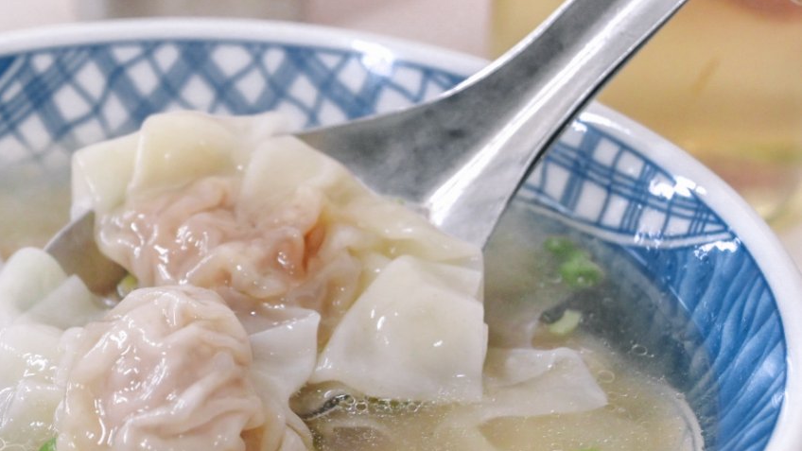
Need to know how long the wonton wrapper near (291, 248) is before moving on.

approx. 66 mm

